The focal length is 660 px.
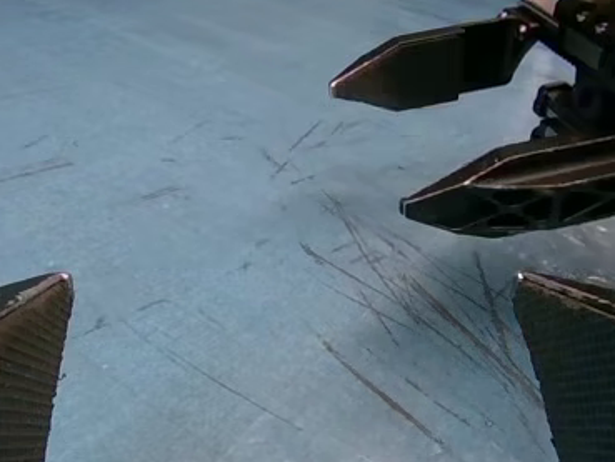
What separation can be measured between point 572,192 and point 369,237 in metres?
0.07

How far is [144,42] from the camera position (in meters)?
0.39

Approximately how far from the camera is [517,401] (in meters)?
0.19

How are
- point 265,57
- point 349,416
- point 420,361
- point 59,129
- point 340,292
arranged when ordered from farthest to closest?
point 265,57, point 59,129, point 340,292, point 420,361, point 349,416

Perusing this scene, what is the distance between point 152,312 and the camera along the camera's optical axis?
186 mm

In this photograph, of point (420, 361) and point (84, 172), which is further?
point (84, 172)

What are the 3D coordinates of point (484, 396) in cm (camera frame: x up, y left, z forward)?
(-4.6, -4.8, 18.4)

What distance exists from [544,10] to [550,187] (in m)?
0.08

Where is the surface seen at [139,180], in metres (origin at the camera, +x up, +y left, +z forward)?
(0.019, 0.066, 0.249)

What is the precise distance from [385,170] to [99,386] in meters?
0.17

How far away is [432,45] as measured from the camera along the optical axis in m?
0.24

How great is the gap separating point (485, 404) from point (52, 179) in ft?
0.55

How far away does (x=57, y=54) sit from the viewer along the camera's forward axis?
0.35 meters

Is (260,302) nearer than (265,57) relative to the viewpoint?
Yes

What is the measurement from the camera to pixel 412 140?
32.9 cm

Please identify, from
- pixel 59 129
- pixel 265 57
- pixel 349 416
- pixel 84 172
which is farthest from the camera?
pixel 265 57

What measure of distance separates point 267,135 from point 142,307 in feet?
0.45

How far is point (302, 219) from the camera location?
0.810 ft

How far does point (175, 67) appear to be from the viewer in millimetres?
361

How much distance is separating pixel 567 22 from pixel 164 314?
0.528ft

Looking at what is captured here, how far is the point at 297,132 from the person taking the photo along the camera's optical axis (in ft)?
1.03

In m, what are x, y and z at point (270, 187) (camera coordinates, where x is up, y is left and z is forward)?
(0.017, 0.015, 0.262)
